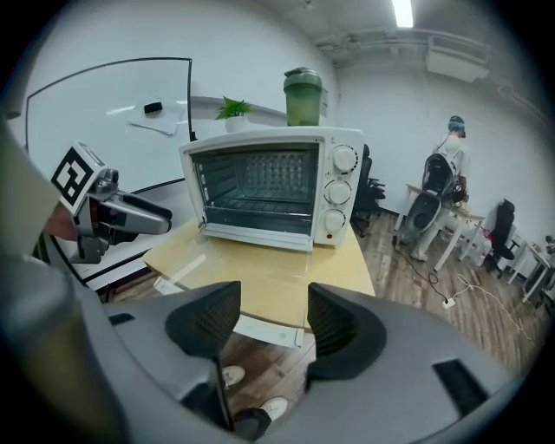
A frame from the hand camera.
Prompt: What's the distance from my viewpoint to the point at x=258, y=115 in cm?
Response: 131 centimeters.

Prompt: closest to cam between the point at x=164, y=211 and the point at x=337, y=102?
Response: The point at x=164, y=211.

Prompt: Are the camera and the point at x=285, y=303 separated by more than 40 centimeters? Write 1 for yes and 0 for no.
Response: 0

